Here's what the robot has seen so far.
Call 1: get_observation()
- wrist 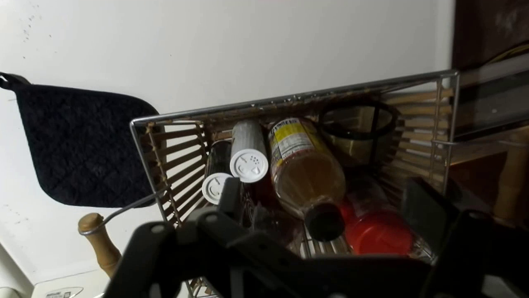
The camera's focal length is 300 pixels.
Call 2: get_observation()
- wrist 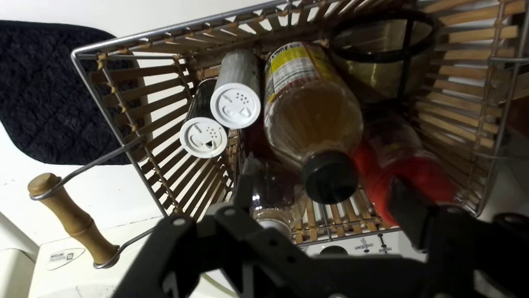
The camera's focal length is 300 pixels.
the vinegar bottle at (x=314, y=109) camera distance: 20 cm
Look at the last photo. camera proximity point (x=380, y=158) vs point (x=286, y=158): point (x=286, y=158)
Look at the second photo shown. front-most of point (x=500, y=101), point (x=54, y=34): point (x=500, y=101)
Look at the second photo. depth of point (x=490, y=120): 27 cm
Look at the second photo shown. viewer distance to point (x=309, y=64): 23 cm
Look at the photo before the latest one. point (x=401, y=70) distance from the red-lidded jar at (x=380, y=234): 21 cm
